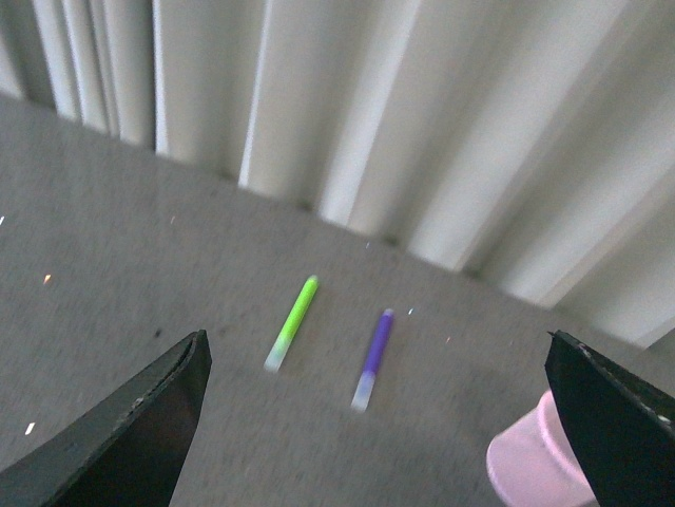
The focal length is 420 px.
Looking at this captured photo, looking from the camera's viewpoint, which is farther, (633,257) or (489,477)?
(633,257)

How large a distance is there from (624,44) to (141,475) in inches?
20.78

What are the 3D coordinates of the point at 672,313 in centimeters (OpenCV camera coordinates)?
(45.9, 7.3, 57.2)

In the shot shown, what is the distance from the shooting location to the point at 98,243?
0.486 m

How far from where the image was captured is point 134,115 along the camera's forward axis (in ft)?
2.023

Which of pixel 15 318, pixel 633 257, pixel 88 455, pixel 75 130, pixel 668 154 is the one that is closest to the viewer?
pixel 88 455

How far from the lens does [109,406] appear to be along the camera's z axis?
72mm

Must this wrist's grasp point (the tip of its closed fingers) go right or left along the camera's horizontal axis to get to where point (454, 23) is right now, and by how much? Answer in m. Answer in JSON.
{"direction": "right", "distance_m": 0.109}

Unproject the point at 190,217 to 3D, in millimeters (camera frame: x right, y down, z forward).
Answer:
(-196, -57, 560)

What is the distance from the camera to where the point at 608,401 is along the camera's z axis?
0.266 feet

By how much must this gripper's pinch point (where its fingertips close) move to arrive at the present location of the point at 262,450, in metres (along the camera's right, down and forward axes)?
(-0.075, 0.146, 0.266)

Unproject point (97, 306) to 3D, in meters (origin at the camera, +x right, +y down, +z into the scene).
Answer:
(-0.244, 0.048, 0.426)

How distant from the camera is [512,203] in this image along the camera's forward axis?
54.9 cm

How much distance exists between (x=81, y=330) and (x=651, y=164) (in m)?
0.621

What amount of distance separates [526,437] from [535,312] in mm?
283

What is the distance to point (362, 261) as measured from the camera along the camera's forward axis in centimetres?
58.8

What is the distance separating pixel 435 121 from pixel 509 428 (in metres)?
0.349

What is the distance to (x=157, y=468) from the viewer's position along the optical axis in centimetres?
7.7

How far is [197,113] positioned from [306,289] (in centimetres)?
30.6

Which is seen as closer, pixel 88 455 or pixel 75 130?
pixel 88 455

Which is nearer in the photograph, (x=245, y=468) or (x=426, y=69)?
(x=245, y=468)

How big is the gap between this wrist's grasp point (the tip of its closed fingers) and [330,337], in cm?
38.2

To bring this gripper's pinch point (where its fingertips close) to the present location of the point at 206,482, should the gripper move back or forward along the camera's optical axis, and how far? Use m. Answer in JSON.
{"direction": "forward", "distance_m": 0.237}

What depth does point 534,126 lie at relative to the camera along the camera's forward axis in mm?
462

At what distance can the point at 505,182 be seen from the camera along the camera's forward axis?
20.16 inches

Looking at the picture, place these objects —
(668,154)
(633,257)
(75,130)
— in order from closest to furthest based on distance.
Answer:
(668,154) → (633,257) → (75,130)

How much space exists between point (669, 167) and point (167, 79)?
60.7 centimetres
